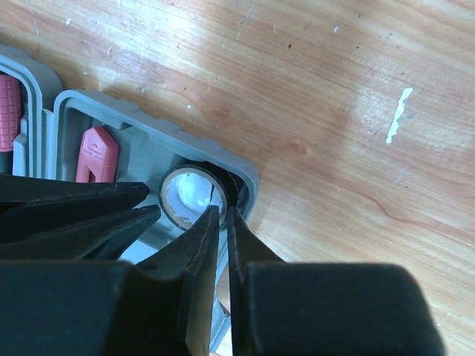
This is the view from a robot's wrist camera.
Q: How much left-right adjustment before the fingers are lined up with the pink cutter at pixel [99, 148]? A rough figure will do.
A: left: 3 in
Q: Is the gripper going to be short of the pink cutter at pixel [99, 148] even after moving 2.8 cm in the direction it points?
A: yes
